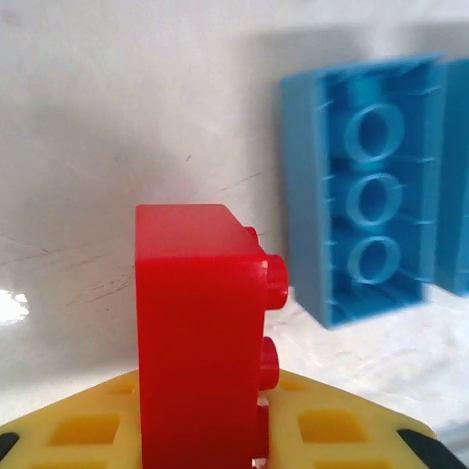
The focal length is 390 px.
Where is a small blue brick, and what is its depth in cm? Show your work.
Position in the image: (362, 124)
Edges: (362, 64), (368, 315)
Size in pixels = sqrt((368 - 362)**2 + (315 - 64)**2) = 251 px
Physical size ~ 6.2 cm
Distance from the camera = focal length * physical size / size in pixels = 390 * 6.2 / 251 = 9.6 cm
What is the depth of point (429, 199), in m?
0.098
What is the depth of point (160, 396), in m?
0.054
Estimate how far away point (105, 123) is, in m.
0.097
